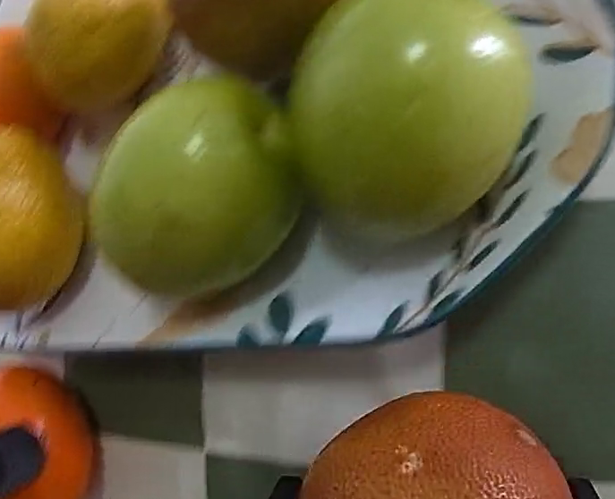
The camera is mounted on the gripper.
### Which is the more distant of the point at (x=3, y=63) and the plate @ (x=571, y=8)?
The point at (x=3, y=63), I'd say.

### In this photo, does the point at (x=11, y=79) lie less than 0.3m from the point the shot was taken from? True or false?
True.

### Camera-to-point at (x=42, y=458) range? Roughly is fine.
Roughly 0.16m from the viewpoint.

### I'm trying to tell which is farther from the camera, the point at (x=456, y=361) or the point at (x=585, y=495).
the point at (x=456, y=361)

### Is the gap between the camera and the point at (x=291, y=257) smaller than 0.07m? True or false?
False.

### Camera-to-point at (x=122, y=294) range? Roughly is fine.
The camera is 0.18m from the point at (x=122, y=294).

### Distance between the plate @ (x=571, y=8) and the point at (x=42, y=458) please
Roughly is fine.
approx 0.20m

